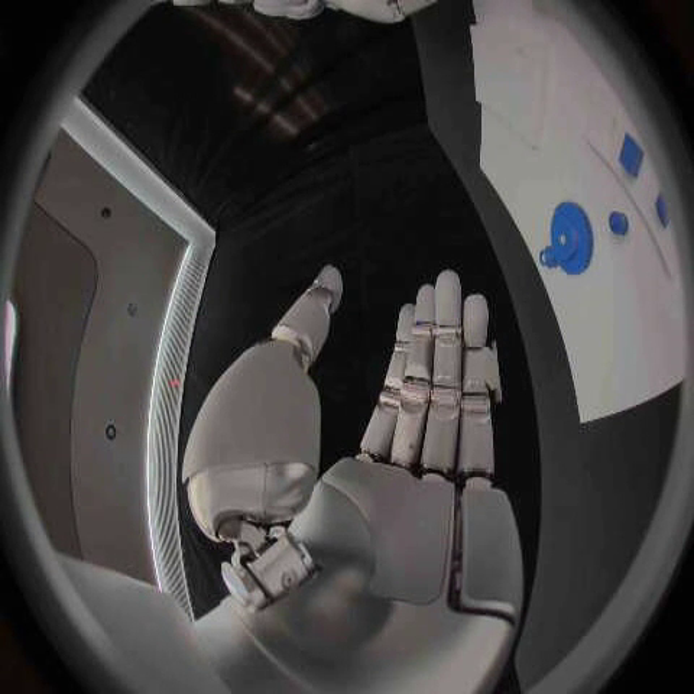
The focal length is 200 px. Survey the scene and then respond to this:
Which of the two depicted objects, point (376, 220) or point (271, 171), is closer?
point (376, 220)

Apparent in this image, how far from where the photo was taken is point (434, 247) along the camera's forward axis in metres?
0.68

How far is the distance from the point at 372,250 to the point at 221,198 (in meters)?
1.37

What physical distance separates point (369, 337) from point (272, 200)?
1.11 metres

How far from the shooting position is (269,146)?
0.95m

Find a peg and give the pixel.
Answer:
(567,236)

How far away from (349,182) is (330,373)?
2.688ft

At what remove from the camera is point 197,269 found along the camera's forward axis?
1274 millimetres

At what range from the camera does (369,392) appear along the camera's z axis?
0.67 meters

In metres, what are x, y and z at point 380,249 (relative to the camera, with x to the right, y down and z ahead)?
(0.128, -0.325, 0.772)

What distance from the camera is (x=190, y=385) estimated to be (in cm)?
113.2

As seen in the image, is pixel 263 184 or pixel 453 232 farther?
pixel 263 184

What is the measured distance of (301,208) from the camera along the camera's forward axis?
102.4 cm

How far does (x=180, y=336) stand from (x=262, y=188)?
1077mm

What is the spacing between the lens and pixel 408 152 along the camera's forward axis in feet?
2.74

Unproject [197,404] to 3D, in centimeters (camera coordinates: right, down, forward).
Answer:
(-100.8, 29.9, 105.4)

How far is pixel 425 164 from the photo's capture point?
78.1cm
